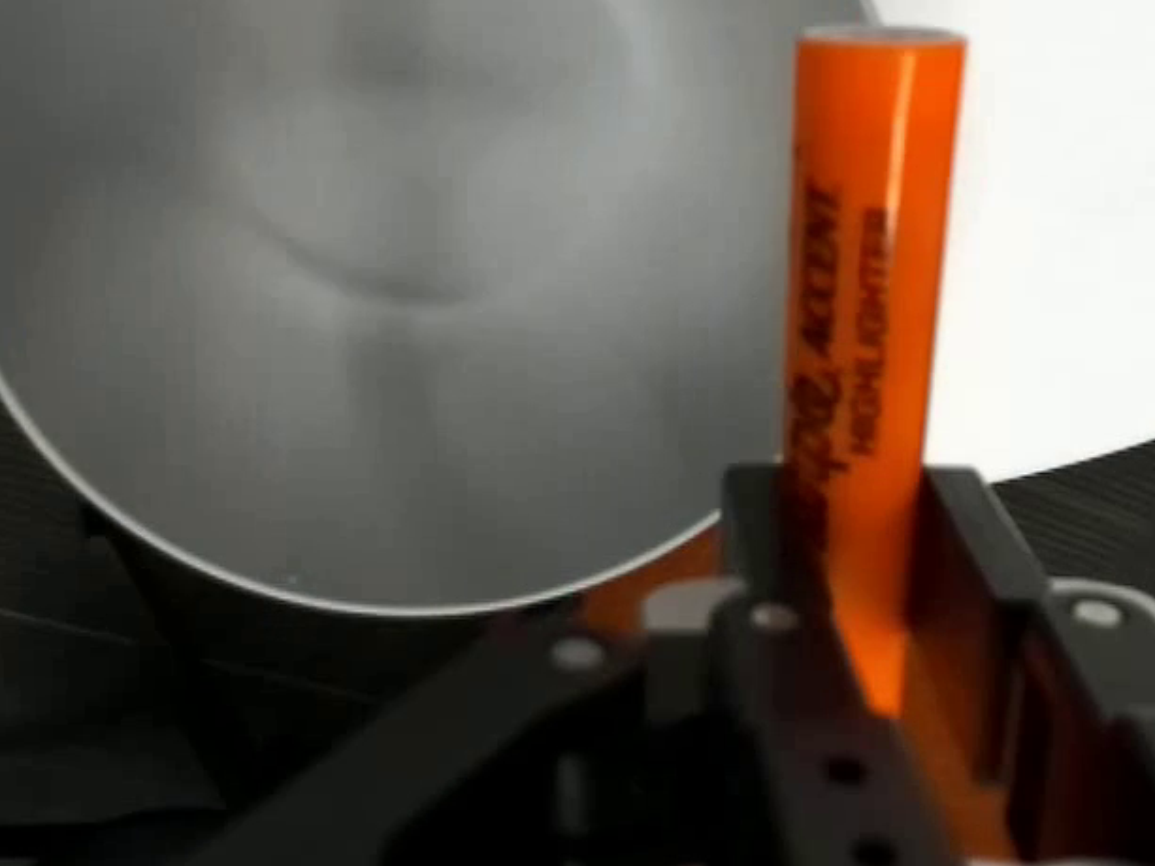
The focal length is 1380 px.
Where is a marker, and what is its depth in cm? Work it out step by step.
Position in the image: (877, 70)
Edges: (786, 360), (929, 374)
Size in pixels = √((929 - 786)² + (374 - 360)²) = 144 px
Physical size ≈ 1.5 cm
Depth = focal length · physical size / size in pixels = 1380 · 1.5 / 144 = 14.4 cm
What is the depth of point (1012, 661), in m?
0.14
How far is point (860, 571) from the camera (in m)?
0.15
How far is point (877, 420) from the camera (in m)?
0.15
